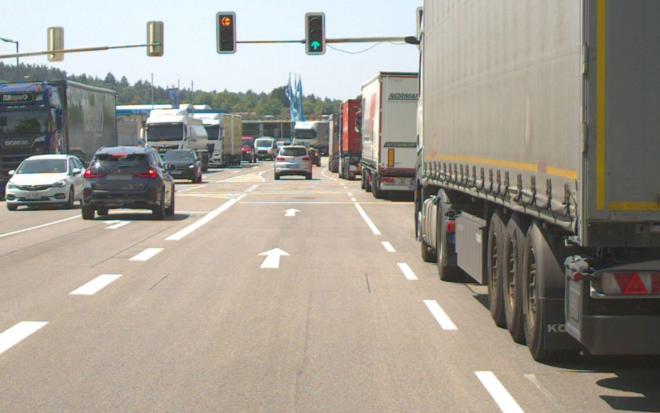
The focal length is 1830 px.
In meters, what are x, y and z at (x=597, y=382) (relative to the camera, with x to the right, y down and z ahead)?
(1.81, 1.18, 12.44)

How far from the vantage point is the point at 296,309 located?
17.7 m

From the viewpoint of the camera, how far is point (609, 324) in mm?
10622

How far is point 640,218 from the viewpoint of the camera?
10131 mm

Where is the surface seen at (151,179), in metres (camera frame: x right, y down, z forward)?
(-3.95, -0.59, 40.21)

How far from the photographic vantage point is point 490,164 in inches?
681

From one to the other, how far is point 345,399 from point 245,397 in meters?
0.64

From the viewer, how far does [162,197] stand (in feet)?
132

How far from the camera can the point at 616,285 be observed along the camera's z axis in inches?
402

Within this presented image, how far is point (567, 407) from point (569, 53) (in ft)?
7.37

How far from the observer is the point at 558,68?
40.6ft

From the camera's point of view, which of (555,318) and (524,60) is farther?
(524,60)

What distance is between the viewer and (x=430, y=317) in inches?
669

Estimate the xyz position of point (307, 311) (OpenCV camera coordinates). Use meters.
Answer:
(-0.22, 0.99, 17.44)

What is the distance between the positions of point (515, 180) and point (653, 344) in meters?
4.95

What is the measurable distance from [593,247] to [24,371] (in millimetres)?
4182

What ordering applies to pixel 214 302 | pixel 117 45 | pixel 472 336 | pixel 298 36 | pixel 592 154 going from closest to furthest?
pixel 592 154
pixel 472 336
pixel 214 302
pixel 298 36
pixel 117 45

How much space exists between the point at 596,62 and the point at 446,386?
8.94 feet

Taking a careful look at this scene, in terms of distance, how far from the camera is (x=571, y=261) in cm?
1260

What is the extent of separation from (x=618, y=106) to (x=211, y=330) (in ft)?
20.6

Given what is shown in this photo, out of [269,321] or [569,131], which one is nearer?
[569,131]

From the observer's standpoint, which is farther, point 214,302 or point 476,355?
point 214,302

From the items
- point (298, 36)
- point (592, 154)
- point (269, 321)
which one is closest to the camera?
point (592, 154)
